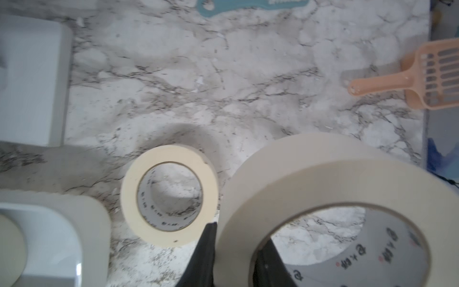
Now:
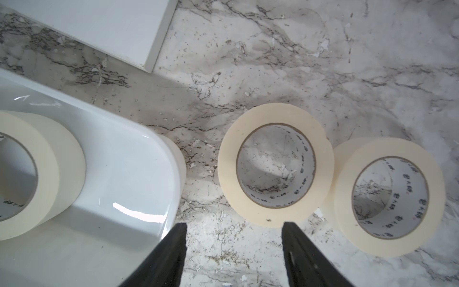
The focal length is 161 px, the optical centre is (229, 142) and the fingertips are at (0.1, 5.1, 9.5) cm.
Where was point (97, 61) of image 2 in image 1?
[13, 148]
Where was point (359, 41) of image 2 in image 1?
[227, 69]
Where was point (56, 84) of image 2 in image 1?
out of view
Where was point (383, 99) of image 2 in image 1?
[260, 110]
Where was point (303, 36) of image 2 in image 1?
[180, 79]
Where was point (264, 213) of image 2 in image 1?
[171, 236]
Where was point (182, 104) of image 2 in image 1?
[94, 163]
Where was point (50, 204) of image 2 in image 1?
out of view
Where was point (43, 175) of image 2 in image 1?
out of view
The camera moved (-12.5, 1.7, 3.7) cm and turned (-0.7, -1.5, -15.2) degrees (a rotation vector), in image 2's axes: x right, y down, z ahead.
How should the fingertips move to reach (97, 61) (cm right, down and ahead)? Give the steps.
Match in image 1: (13, 148)
Lens distortion: small
With the camera's turn undone = (13, 148) rotated by (0.7, 1.5, 15.2) degrees = (30, 91)
Parallax in x = 30 - 97 = -67 px
Pixels from centre = 30 - 229 = -199 px
Depth = (focal length * move right - pixels from centre * move ahead) / parallax = (161 * (-12.5) - (-199) * 3.7) / (-67) = (-2012.5 - (-736.3)) / (-67) = -1276.2 / (-67) = 19.0 cm
Right of the camera ~ -15.6 cm
Down from the camera ~ -9.0 cm
From the fingertips = (right, down, depth) - fingertips = (-15.6, -9.0, 19.0) - (0.1, 5.1, 9.5) = (-15.7, -14.1, 9.5) cm
Would the fingertips close on that exact spot? no
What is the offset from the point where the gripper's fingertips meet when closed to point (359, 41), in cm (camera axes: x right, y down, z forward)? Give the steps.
Match in image 1: (227, 69)
Lens distortion: small
With the camera's turn undone = (227, 69) rotated by (0.7, 1.5, 15.2) degrees = (251, 69)
Parallax in x = 251 - 359 = -108 px
Pixels from centre = 251 - 229 = 22 px
Depth = (focal length * move right - pixels from centre * move ahead) / parallax = (161 * (-12.5) - 22 * 3.7) / (-108) = (-2012.5 - 81.4) / (-108) = -2093.9 / (-108) = 19.4 cm
Right of the camera ~ 15.7 cm
Down from the camera ~ -11.5 cm
From the fingertips = (right, down, depth) - fingertips = (15.7, -11.5, 19.4) - (0.1, 5.1, 9.5) = (15.6, -16.6, 9.9) cm
Would the fingertips close on that exact spot? no
